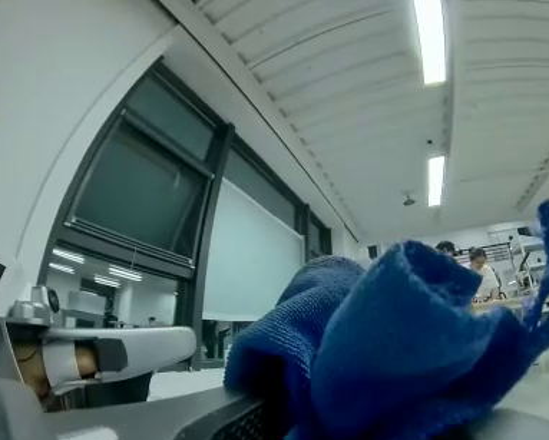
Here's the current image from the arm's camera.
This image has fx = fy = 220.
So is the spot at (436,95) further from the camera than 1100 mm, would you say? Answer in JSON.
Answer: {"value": true}
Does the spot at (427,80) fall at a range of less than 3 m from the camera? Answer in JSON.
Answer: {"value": true}
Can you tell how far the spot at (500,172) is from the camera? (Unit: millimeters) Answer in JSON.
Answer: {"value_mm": 2199}
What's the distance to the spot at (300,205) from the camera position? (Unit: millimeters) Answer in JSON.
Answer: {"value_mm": 3254}
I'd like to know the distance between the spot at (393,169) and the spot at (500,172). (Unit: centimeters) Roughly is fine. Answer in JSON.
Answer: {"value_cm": 176}
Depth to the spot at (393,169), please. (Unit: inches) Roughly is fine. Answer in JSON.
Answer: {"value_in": 108}
